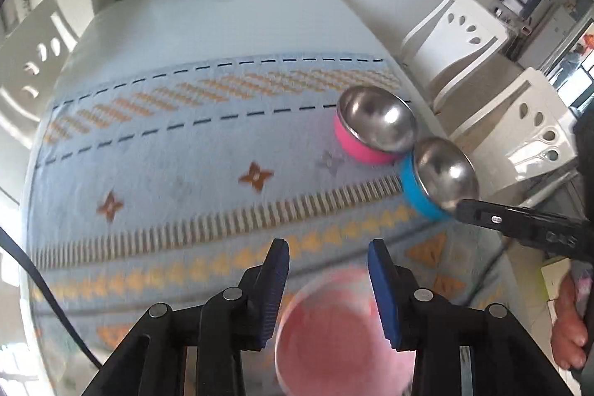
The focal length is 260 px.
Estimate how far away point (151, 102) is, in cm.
31.7
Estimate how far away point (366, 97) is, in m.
0.35
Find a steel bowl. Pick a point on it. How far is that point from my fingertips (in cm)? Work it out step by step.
Where the fingertips would meet: at (325, 246), depth ≈ 13.1 cm
Steel bowl: at (380, 121), depth ≈ 36.2 cm
Forward = object depth - fingertip depth = 36.2 - 13.1 = 23.1 cm
Right of the fingertips ≈ 8.1 cm
Down from the fingertips ≈ -12.1 cm
Straight-line distance = √(forward² + right² + down²) = √(23.1² + 8.1² + (-12.1)²) = 27.3 cm
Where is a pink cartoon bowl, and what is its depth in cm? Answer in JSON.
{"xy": [336, 363], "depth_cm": 22.7}
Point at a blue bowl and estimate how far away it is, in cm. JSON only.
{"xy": [412, 190], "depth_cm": 30.8}
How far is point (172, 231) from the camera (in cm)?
25.0
